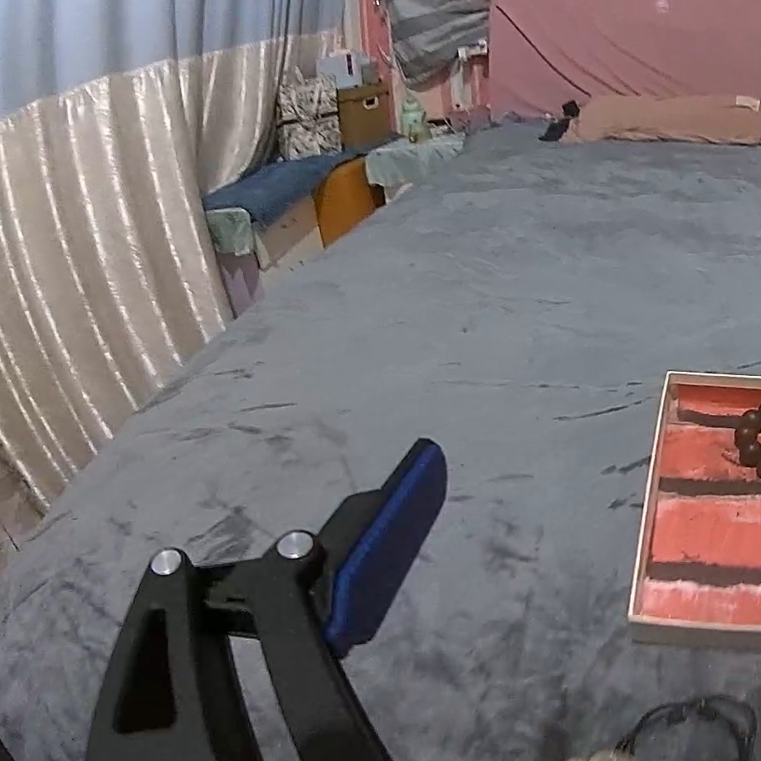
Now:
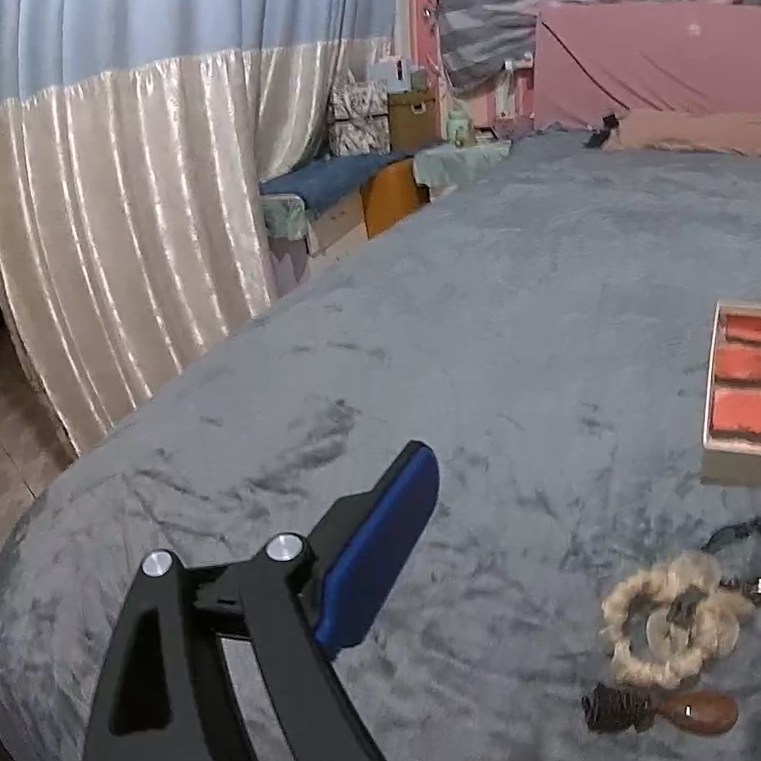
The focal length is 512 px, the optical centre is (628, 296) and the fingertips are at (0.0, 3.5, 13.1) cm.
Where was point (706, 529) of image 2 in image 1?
[635, 708]
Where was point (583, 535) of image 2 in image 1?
[489, 713]
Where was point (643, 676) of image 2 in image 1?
out of view
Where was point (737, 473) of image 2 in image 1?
[676, 639]
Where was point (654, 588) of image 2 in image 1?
out of view
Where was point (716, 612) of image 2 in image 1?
out of view
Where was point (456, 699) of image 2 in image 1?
out of view
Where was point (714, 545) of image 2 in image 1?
[641, 733]
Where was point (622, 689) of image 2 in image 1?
out of view
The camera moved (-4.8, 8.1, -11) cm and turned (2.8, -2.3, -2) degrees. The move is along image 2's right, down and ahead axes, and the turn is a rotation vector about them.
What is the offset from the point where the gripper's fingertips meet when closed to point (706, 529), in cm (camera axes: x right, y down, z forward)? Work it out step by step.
Same point in image 1: (635, 708)
Lens distortion: too large to triangulate
Depth ~ 31.2 cm
Right of the camera ~ 5.2 cm
Down from the camera ~ 15.4 cm
From the fingertips = (right, down, depth) - fingertips = (5.2, 15.4, 31.2) - (0.0, 3.5, 13.1) = (5.2, 11.9, 18.1) cm
Would the fingertips close on that exact spot? no
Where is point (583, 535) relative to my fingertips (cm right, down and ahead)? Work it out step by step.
Same point in image 1: (489, 713)
Lens distortion: too large to triangulate
Depth ~ 30.7 cm
Right of the camera ~ -2.9 cm
Down from the camera ~ 15.6 cm
From the fingertips = (right, down, depth) - fingertips = (-2.9, 15.6, 30.7) - (0.0, 3.5, 13.1) = (-2.9, 12.1, 17.6) cm
Would the fingertips close on that exact spot? no
